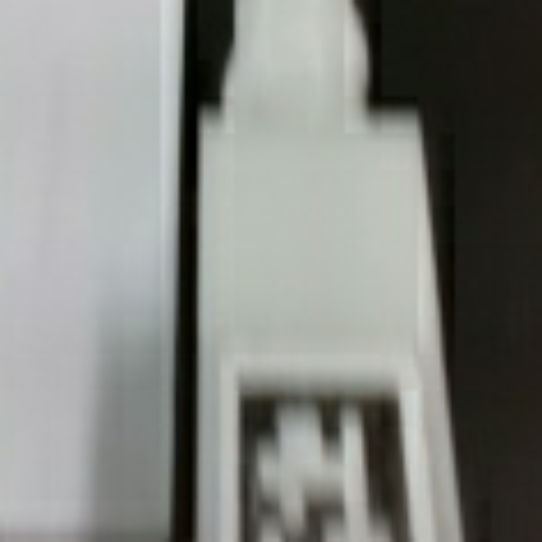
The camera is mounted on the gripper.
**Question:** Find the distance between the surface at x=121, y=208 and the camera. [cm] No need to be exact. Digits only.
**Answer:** 13

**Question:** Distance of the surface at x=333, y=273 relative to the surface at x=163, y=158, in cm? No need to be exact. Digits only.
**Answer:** 5

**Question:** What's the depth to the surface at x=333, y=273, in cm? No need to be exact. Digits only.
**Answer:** 9

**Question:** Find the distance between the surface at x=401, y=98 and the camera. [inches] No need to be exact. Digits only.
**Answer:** 5

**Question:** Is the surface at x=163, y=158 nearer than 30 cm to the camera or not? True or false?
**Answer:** True.

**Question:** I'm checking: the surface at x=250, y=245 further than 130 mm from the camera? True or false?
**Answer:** False.

